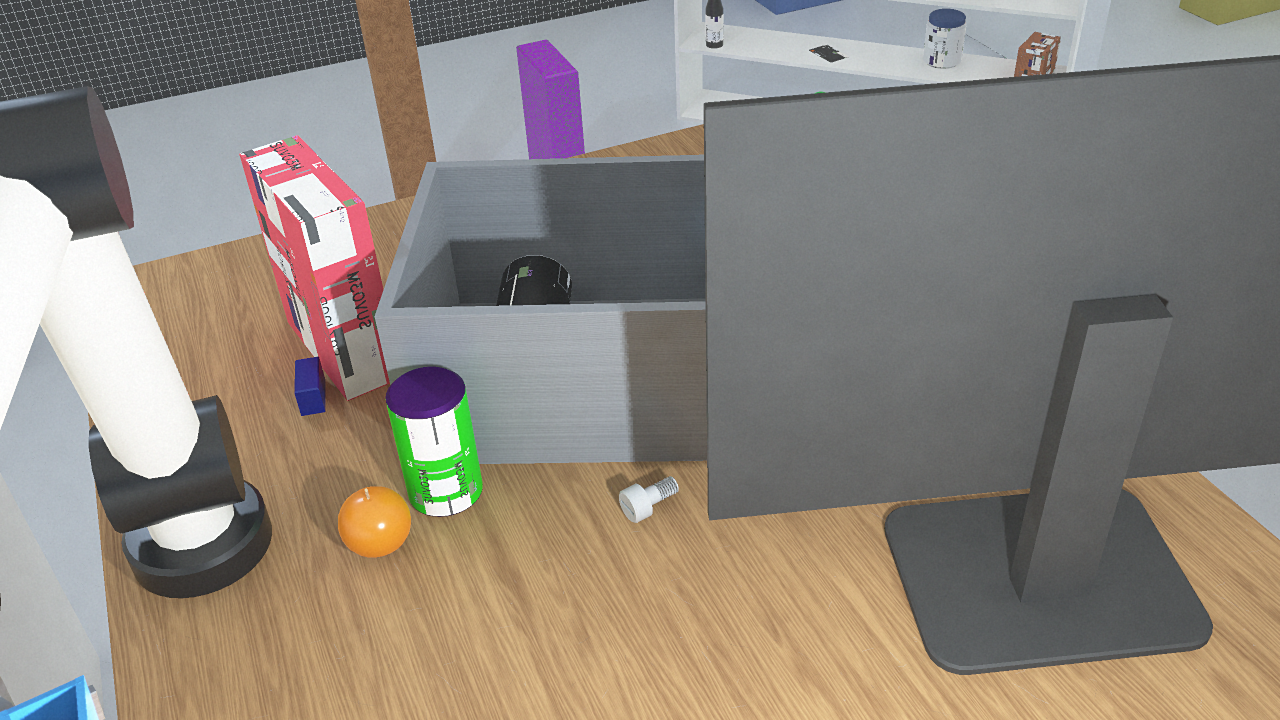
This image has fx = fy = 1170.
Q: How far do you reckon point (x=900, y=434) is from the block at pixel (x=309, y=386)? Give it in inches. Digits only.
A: 23.0
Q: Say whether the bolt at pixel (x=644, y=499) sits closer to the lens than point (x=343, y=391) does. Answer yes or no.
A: yes
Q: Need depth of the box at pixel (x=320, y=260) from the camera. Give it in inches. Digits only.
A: 41.3
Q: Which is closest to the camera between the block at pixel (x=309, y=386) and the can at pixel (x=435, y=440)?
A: can
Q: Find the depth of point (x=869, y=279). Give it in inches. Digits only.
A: 28.8
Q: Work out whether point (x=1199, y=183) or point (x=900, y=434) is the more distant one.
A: point (x=900, y=434)
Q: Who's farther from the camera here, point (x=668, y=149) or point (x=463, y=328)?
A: point (x=668, y=149)
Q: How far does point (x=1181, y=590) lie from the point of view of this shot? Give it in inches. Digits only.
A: 35.8
